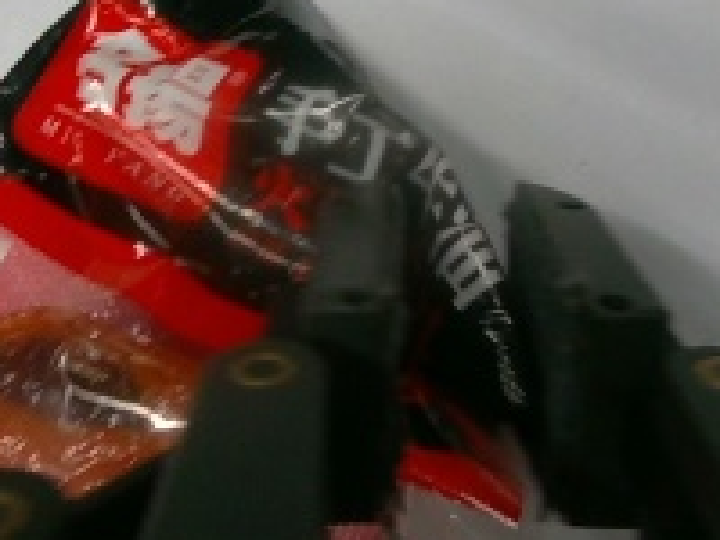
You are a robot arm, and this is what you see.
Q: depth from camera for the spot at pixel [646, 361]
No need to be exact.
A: The depth at the spot at pixel [646, 361] is 7 cm.
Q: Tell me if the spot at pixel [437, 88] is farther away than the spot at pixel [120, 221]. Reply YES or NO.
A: YES
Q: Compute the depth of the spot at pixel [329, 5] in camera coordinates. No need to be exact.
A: Looking through the camera, the spot at pixel [329, 5] is about 13 cm away.
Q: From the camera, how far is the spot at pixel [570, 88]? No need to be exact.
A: The photo places the spot at pixel [570, 88] at a depth of 12 cm.
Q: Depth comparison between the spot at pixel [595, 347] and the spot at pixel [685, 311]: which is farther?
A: Of the spot at pixel [595, 347] and the spot at pixel [685, 311], the one farther from the camera is the spot at pixel [685, 311].
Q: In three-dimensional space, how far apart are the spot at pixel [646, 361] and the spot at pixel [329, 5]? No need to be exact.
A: The spot at pixel [329, 5] lies at a distance from the spot at pixel [646, 361] of about 9 cm.
